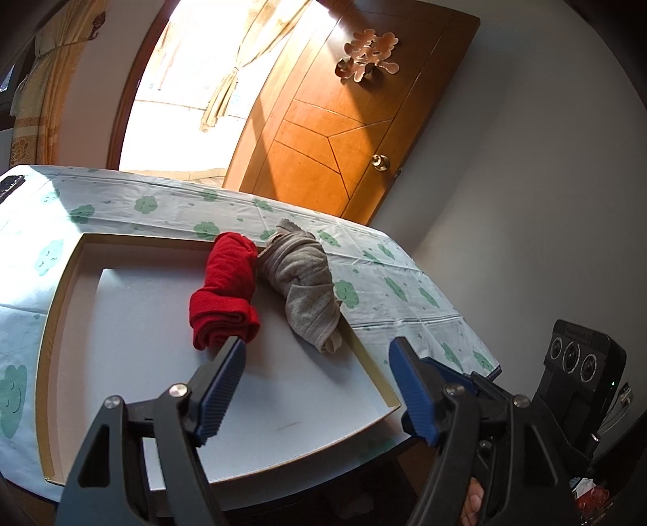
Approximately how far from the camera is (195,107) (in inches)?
63.05

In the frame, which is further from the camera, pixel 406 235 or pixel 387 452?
pixel 406 235

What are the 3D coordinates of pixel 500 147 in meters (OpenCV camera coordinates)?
(0.546, -0.381, 0.509)

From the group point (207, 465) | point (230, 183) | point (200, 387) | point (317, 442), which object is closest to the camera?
point (200, 387)

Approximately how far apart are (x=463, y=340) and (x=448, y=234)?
420mm

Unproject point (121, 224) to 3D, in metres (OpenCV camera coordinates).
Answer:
(-0.230, -0.061, 0.222)

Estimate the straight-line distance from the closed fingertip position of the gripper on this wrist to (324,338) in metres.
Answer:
0.07

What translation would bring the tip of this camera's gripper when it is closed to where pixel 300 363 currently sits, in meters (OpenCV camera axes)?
(-0.013, 0.037, 0.066)

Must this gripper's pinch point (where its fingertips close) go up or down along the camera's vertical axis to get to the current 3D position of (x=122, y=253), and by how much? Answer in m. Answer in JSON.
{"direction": "up", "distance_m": 0.056}

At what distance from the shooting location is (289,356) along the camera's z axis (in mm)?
197

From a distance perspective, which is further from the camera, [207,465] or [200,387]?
[207,465]

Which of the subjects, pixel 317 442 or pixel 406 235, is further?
pixel 406 235

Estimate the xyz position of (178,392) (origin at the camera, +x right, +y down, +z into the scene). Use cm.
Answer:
(-4.2, 3.5, 6.1)

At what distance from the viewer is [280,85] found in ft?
2.79

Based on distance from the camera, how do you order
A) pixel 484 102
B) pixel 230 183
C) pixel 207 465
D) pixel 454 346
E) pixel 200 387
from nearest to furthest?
pixel 200 387 < pixel 207 465 < pixel 454 346 < pixel 484 102 < pixel 230 183

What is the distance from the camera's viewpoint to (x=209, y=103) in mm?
1658

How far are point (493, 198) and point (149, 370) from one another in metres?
0.82

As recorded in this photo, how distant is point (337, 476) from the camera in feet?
0.41

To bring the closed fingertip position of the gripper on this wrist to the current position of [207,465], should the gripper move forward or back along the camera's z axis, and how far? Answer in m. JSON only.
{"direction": "back", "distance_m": 0.031}

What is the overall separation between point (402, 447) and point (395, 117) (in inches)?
31.73

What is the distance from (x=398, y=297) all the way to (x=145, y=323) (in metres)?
0.36

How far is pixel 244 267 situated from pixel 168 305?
71 mm

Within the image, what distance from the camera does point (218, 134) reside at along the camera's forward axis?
197.1cm

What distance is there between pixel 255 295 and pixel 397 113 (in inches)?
28.33

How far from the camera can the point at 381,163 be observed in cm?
66.3

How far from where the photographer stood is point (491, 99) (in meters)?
0.47

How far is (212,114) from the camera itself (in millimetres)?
1722
